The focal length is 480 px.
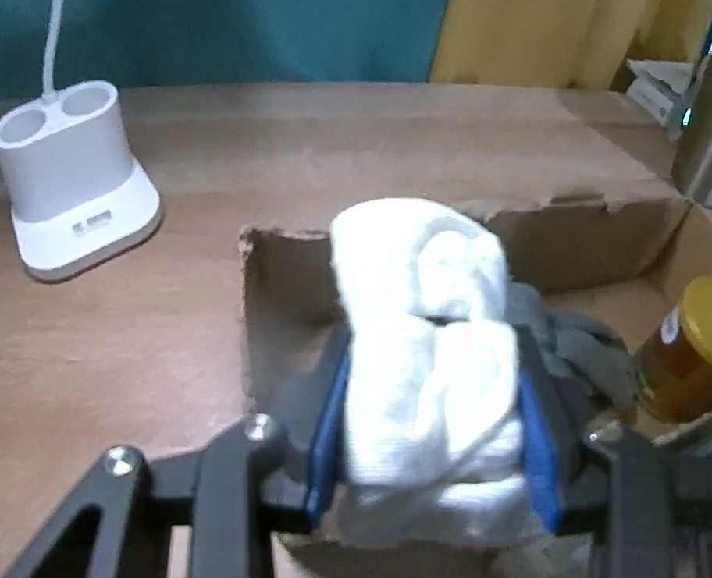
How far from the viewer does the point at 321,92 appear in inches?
16.45

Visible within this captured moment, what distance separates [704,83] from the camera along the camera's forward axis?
11.50 inches

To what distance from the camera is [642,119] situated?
442mm

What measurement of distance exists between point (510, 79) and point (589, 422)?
46.3cm

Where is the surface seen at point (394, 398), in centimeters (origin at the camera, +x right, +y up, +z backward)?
(0.7, -2.2, -9.2)

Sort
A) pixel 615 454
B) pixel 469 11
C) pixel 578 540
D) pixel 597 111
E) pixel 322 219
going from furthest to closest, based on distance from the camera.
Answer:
pixel 597 111
pixel 469 11
pixel 322 219
pixel 578 540
pixel 615 454

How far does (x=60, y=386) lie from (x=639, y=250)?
0.336 m

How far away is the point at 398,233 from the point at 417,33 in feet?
1.200

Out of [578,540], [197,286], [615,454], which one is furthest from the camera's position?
[197,286]

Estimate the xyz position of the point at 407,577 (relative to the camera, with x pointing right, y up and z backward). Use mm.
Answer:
(16, -120, -171)

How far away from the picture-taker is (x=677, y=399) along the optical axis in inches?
7.71

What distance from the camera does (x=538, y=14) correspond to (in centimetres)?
38.4

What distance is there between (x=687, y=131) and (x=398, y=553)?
15.78 inches

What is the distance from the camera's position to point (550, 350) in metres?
0.207

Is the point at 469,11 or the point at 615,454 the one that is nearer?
the point at 615,454

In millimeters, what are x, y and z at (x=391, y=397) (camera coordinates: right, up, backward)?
(7, -21, -93)

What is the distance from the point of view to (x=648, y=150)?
0.400m

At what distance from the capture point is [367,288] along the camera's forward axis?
11.3 cm

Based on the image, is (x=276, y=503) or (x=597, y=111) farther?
(x=597, y=111)

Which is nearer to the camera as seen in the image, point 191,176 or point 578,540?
point 578,540

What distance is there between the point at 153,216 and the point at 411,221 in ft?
0.701

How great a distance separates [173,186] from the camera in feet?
1.034

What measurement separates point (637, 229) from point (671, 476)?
0.710 feet
